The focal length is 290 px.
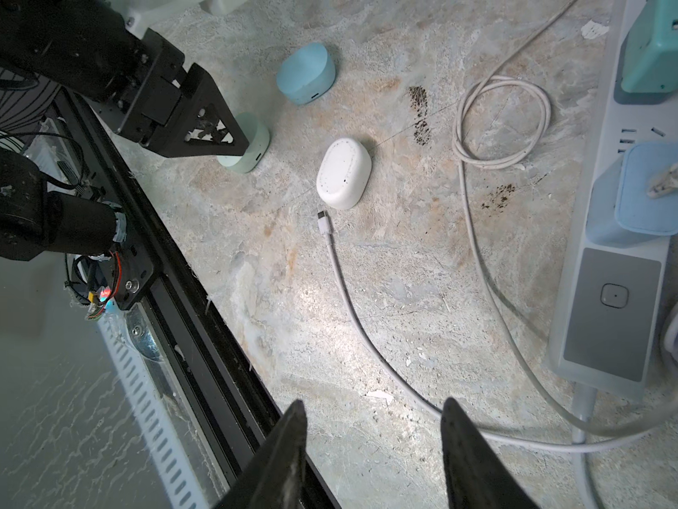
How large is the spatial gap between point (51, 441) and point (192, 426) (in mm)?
236

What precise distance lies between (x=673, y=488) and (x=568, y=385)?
71mm

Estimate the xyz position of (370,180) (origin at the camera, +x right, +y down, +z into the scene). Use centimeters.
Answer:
(3.1, -6.5, 26.5)

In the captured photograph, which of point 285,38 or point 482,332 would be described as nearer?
point 482,332

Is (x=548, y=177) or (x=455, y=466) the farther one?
(x=548, y=177)

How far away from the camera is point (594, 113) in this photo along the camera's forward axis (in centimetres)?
18.6

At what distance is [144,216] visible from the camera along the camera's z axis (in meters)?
0.39

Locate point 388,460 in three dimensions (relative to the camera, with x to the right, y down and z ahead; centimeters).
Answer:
(4.0, 15.2, 22.5)

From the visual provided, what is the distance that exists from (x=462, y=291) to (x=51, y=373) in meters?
0.53

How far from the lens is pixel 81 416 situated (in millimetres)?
380

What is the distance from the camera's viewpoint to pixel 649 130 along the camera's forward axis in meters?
0.16

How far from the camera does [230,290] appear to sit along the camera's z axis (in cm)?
31.7

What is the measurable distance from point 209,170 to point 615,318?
0.39 meters

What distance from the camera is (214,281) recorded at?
1.075 ft

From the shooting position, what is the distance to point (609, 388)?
5.87 inches

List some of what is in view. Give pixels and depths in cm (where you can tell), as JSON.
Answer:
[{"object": "white charging cable", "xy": [326, 229]}, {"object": "long pale grey power strip", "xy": [621, 246]}, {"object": "white oval earbud case", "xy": [343, 172], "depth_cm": 24.5}]

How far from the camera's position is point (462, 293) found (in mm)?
217
